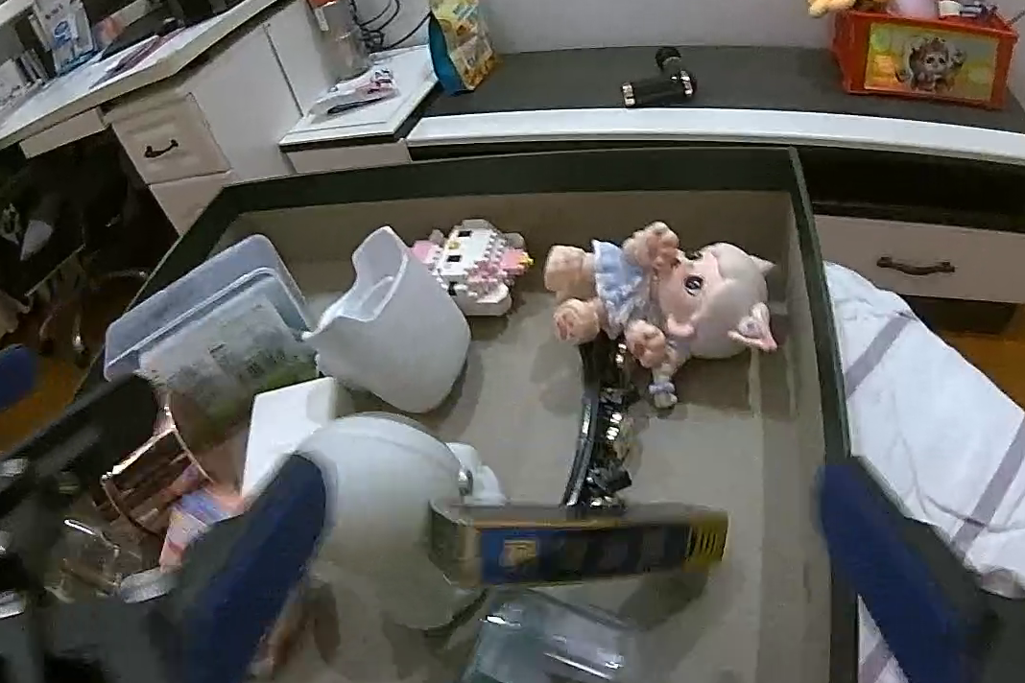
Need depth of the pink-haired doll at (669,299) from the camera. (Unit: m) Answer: 0.198 m
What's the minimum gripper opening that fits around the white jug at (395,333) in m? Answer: 0.054 m
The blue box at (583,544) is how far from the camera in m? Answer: 0.121 m
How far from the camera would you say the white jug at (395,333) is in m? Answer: 0.194 m
